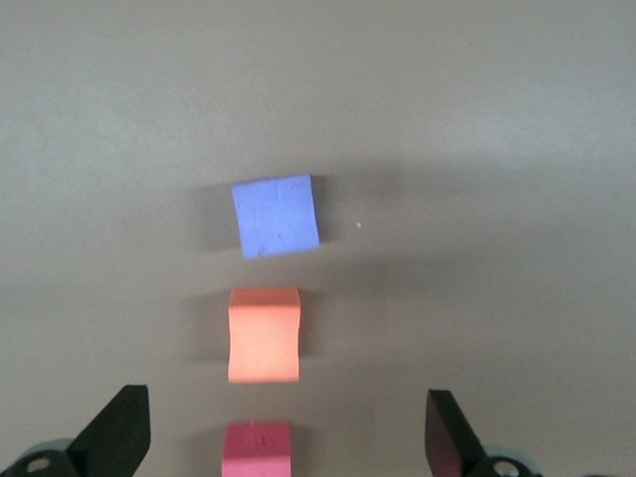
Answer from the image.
Input: What's the range from the camera to point (373,175)? Roughly is fine.
Output: About 17 inches.
Input: Would you say point (282,471) is behind point (453,458), depth-wise, from the camera's view?
Output: Yes.
Input: What is the Euclidean distance between point (282,471) and point (227,44)? Roughly is fine.
Output: About 15 inches.
Input: How far is point (15,132) located from point (63,163)? Roughly is fine.
Output: About 2 inches.
Input: What's the camera's distance to point (227,44)? Roughly is fine.
Output: About 16 inches.
Input: what depth is point (63,163) at
Roughly is fine.
Output: About 16 inches.
Input: Range to point (15,132)? Roughly is fine.
Output: About 15 inches.
